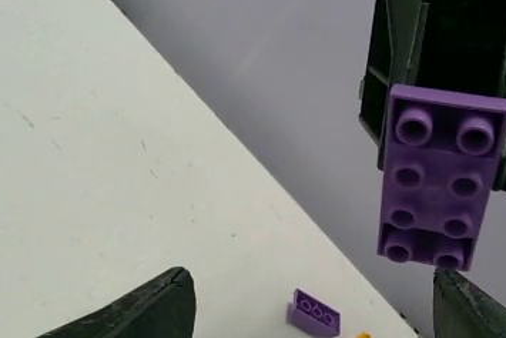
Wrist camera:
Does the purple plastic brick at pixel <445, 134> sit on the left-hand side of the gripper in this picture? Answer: no
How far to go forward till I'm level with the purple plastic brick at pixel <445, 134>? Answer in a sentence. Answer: The forward distance from the fingertips along the tool axis to the purple plastic brick at pixel <445, 134> is 3.2 cm.
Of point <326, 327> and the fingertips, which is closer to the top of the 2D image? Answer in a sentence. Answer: The fingertips are nearer the top of the 2D image than point <326, 327>.
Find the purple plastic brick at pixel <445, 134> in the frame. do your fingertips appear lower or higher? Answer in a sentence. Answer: The fingertips are lower in the frame.
